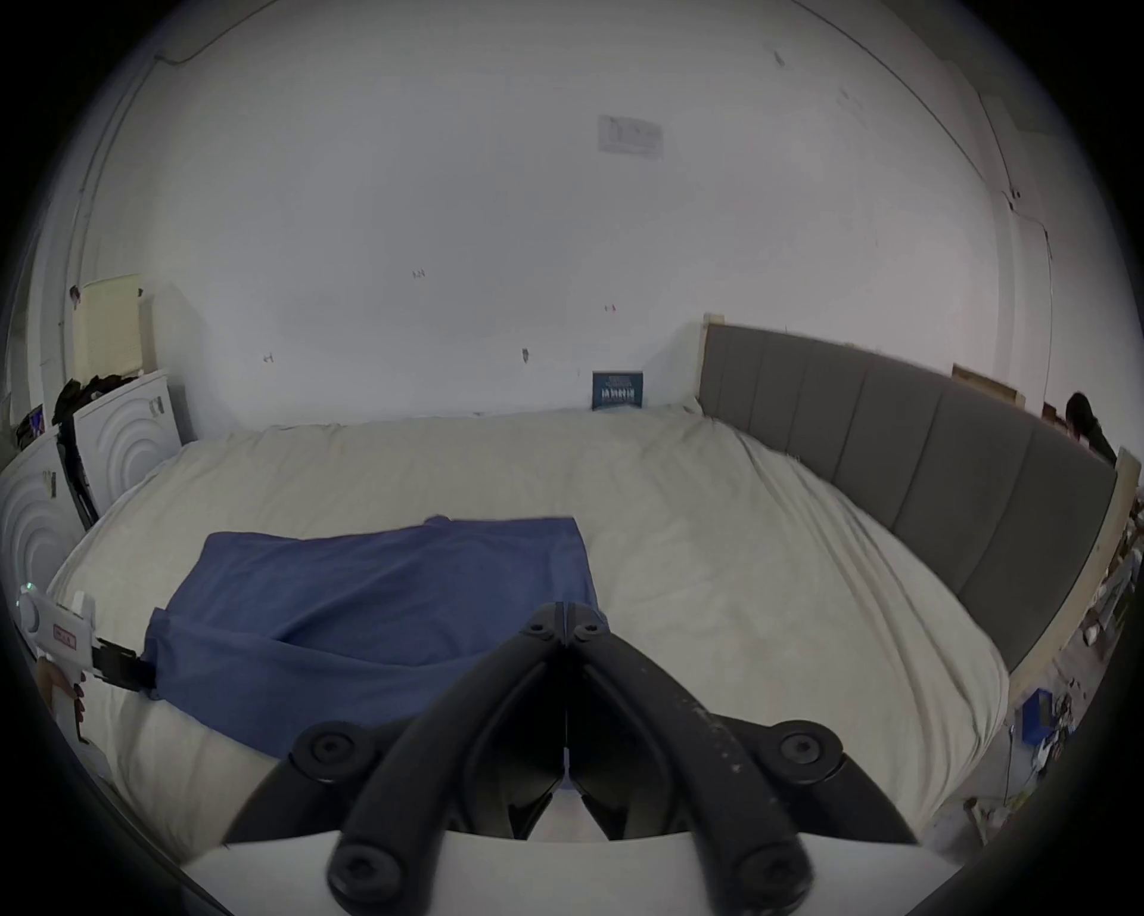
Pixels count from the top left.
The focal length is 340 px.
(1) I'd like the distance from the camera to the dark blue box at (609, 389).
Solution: 1.134 m
